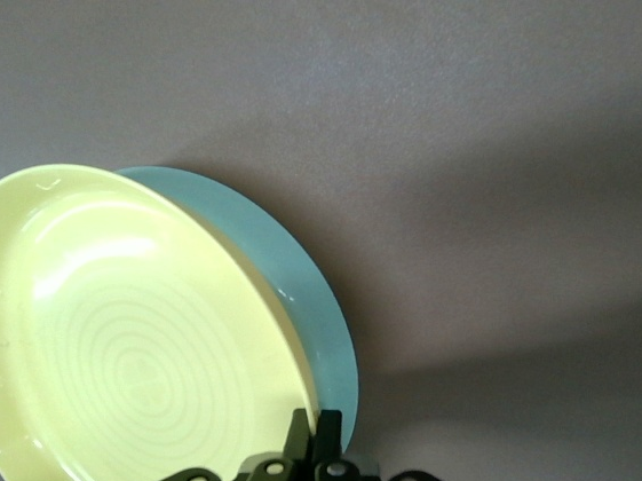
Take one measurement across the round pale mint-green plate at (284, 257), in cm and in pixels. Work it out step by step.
True size ≈ 11.9 cm
Opposite edges: (177, 170), (358, 390)
Size in pixels = sqrt((358 - 177)^2 + (390 - 170)^2) = 285 px
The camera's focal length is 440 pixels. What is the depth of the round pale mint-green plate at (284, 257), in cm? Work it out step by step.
Distance = focal length * true size / size in pixels = 440 * 11.9 / 285 = 18.4 cm
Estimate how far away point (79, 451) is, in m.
0.214
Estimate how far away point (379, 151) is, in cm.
15.9
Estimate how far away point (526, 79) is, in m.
0.137
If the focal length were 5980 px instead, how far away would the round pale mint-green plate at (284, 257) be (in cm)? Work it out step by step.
Distance = focal length * true size / size in pixels = 5980 * 11.9 / 285 = 249.7 cm
